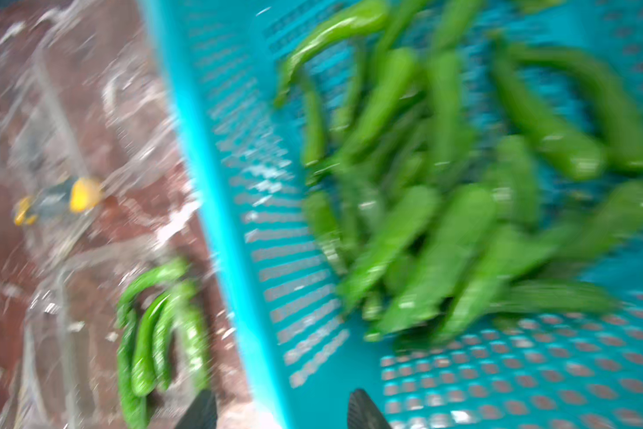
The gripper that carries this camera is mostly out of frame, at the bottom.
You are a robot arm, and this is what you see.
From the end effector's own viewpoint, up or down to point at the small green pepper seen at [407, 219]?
It's up.
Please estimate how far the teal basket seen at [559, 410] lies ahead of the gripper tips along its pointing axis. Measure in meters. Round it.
Around 0.02 metres forward.
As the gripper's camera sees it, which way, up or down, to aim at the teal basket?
Down.
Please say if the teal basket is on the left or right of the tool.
Right!
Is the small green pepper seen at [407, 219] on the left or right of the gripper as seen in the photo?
Easy: right.
